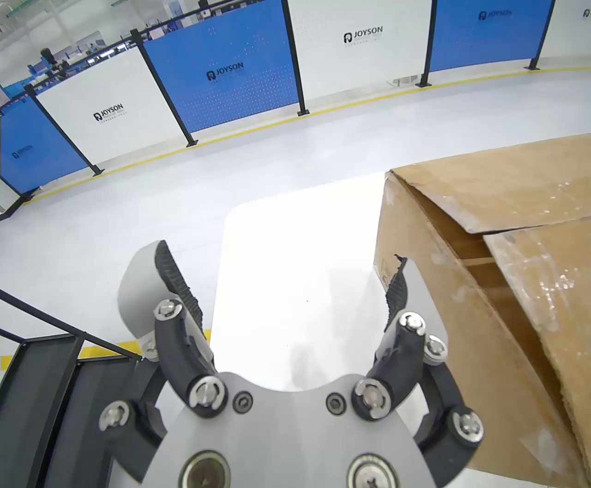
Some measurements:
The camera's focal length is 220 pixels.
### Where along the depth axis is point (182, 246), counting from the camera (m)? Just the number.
1.56

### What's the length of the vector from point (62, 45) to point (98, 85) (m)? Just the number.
3.44

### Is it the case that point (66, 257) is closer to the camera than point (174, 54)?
Yes.

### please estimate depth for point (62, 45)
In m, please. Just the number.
3.60

